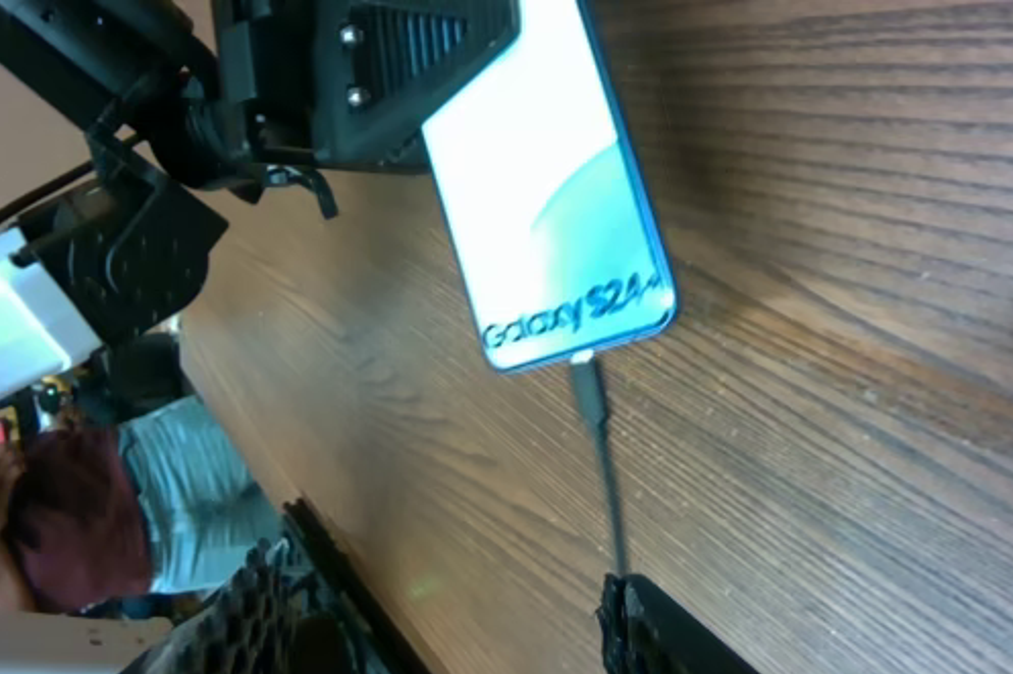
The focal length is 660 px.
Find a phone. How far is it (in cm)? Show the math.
Position in the image: (553, 227)
Edge pixels: (503, 54), (588, 349)
Apparent size = sqrt((588 - 503)**2 + (349 - 54)**2) = 307 px
True size ~ 9.5 cm
Distance = focal length * true size / apparent size = 660 * 9.5 / 307 = 20.4 cm
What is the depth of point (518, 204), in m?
0.212
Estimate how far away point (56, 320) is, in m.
0.282
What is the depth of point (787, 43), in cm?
22.4
